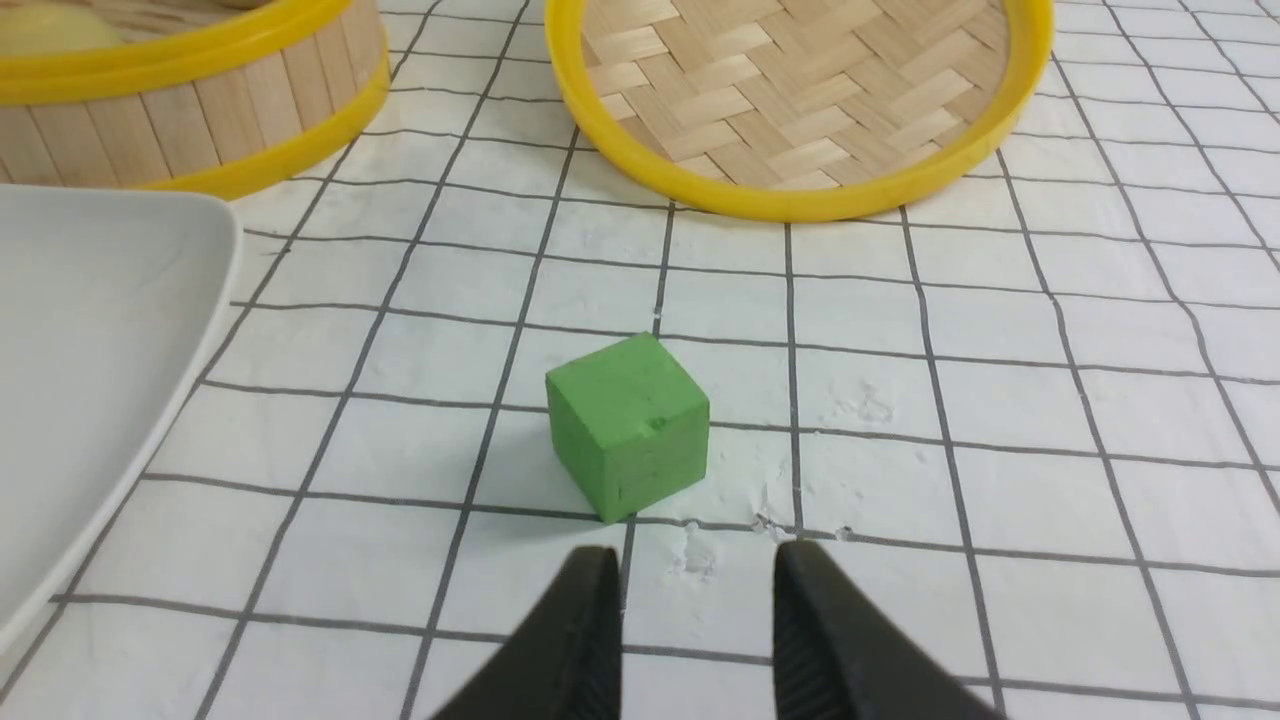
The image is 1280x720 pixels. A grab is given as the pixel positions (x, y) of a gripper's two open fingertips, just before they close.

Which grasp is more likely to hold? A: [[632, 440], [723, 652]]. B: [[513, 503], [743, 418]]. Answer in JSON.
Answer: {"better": "B", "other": "finger_hits_object"}

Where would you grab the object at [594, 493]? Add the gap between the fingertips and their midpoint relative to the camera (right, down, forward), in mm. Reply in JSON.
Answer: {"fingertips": [[490, 411], [775, 493]], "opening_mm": 90, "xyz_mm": [-9, 22, 268]}

